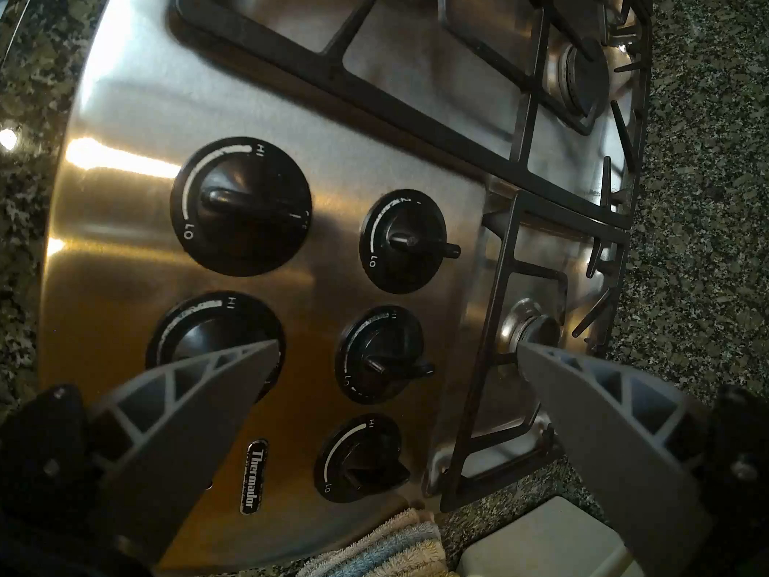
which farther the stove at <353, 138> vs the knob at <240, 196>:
the stove
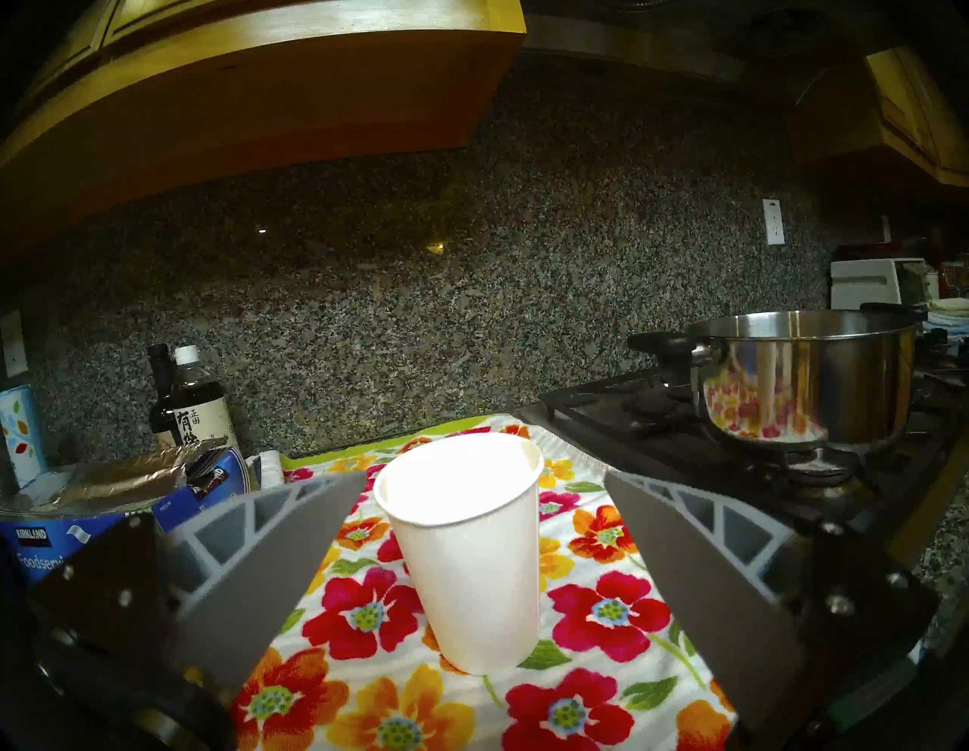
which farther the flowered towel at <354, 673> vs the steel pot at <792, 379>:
the steel pot
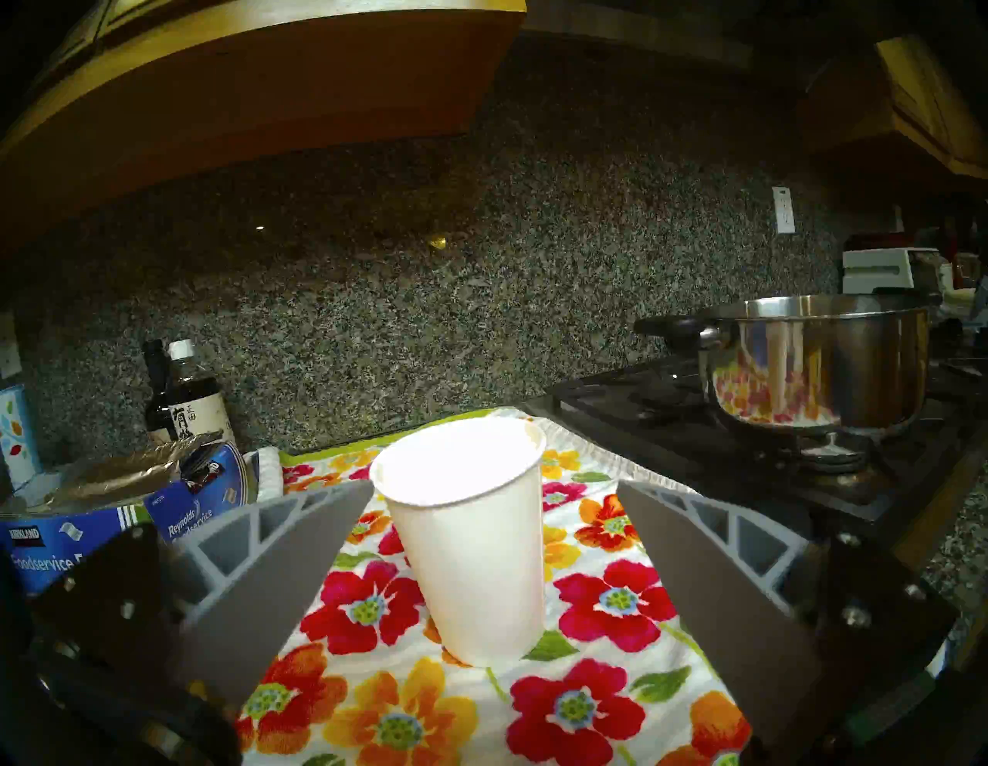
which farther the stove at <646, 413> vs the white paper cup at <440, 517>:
the stove
